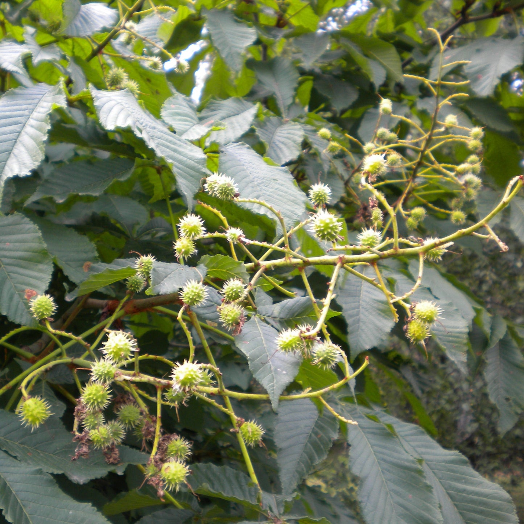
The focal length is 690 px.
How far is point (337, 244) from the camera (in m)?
0.495
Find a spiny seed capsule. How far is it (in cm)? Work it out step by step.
Position in the image: (119, 346)
Edges: (104, 354), (133, 337)
Span in pixels = √((133 - 104)² + (354 - 337)²) = 34 px
Physical span ≈ 2.3 cm
Depth = focal length · physical span / span in pixels = 690 · 2.3 / 34 = 46.7 cm
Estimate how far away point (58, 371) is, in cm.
57.0
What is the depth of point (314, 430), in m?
0.558
